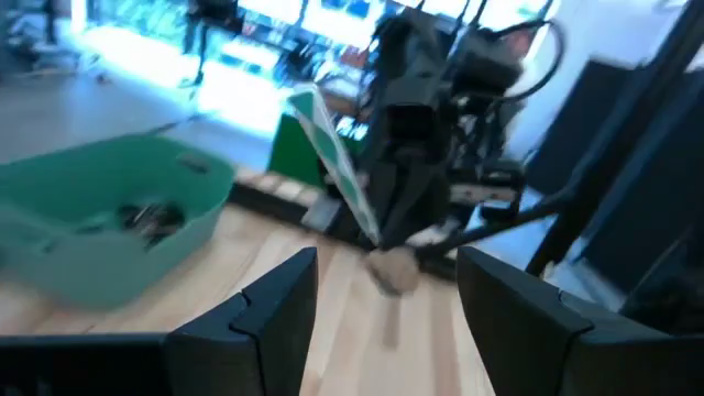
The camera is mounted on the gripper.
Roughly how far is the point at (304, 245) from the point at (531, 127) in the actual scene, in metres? About 4.542m.
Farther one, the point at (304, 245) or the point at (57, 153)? The point at (304, 245).
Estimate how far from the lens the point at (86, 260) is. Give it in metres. About 0.352m.
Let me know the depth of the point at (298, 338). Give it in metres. About 0.084m.
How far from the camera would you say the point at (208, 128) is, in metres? About 3.187m.
